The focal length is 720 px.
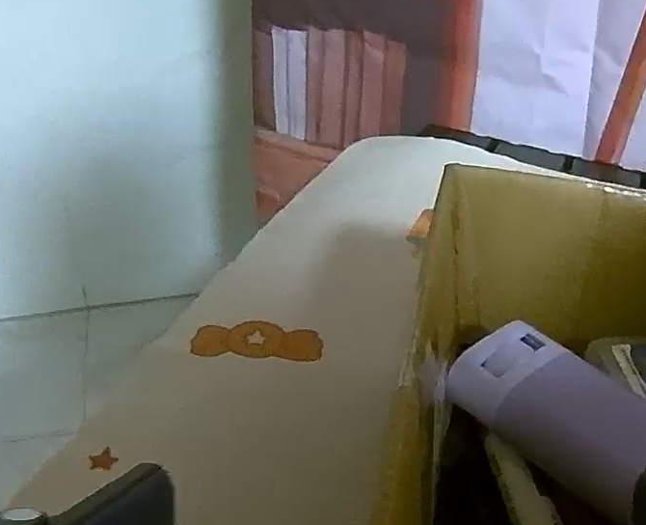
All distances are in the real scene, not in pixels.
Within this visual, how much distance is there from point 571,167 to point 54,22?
730 mm

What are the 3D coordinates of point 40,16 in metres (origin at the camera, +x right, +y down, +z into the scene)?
(-0.393, -0.336, 0.901)

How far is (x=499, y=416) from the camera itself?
0.212m

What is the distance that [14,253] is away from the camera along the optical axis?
107.8 cm

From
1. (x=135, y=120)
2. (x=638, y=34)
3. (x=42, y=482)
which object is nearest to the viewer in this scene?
(x=42, y=482)

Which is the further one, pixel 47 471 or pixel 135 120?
pixel 135 120

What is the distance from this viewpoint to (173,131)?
41.01 inches

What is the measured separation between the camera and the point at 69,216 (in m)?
1.071

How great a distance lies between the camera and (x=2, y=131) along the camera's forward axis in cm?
97.7

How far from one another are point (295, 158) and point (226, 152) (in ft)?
1.521

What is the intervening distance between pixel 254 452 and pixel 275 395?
0.035m

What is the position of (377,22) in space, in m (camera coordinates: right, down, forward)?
(0.040, -0.188, 0.546)

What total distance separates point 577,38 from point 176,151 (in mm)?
694

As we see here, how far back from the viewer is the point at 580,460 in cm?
19.1

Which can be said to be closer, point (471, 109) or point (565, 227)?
point (565, 227)

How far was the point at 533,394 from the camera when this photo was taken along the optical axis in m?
0.209

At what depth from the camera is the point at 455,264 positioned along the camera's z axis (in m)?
0.253

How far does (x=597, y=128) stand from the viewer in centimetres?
51.7

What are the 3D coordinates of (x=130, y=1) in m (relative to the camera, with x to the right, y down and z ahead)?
(-0.268, -0.355, 0.920)

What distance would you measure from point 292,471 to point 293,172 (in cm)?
41.5

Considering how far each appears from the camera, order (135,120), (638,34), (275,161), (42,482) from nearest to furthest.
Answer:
(42,482) → (638,34) → (275,161) → (135,120)

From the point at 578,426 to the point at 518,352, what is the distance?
0.106 feet

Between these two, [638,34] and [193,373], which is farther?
[638,34]
